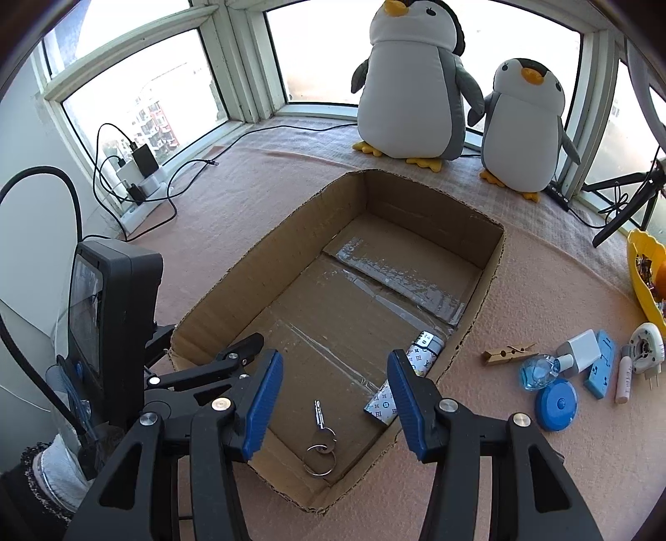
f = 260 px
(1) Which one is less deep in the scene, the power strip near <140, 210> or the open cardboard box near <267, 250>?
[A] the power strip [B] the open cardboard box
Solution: B
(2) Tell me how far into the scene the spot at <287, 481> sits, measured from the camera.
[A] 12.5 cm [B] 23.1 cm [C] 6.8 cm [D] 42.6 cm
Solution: A
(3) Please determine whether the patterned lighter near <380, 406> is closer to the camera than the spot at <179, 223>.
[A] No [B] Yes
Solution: B
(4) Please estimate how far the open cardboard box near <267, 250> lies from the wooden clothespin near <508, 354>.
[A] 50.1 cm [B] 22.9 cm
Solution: B
